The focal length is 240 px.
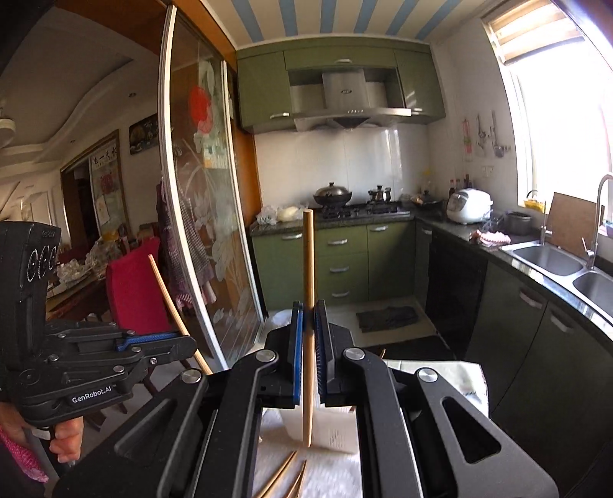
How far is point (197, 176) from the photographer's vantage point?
1.021 m

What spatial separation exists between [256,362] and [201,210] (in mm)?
1130

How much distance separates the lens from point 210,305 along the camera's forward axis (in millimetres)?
1068

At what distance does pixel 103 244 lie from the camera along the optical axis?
53.47 inches

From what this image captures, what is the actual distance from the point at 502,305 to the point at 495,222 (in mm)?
632

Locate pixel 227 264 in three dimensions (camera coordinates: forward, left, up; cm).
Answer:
(134.6, 45.7, -6.8)

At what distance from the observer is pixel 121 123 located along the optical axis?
1916 millimetres

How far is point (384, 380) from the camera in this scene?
64mm

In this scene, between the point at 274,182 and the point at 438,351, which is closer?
the point at 438,351

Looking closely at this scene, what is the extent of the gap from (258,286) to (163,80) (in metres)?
1.640

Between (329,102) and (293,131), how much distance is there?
487mm

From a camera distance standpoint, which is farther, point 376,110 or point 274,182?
point 274,182

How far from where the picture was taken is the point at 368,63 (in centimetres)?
142.3

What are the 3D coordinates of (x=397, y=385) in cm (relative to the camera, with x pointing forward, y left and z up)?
(6.7, -3.1, -4.5)

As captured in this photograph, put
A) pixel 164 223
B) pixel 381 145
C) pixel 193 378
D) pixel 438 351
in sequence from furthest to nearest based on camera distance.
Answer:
pixel 381 145
pixel 438 351
pixel 164 223
pixel 193 378

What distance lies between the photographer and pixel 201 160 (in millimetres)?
1061

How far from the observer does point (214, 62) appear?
1.111 m
